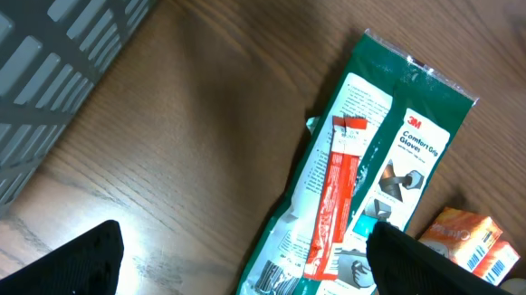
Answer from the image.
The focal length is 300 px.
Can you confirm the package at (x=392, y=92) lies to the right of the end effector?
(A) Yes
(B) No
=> (A) Yes
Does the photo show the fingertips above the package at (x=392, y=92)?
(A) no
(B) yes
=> (A) no
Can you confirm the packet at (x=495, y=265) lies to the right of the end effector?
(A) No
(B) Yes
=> (B) Yes
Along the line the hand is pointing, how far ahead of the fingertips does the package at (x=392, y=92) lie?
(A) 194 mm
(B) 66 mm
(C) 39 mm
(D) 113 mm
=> (A) 194 mm
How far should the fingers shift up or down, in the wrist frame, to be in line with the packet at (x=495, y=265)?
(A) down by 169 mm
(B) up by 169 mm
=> (A) down by 169 mm
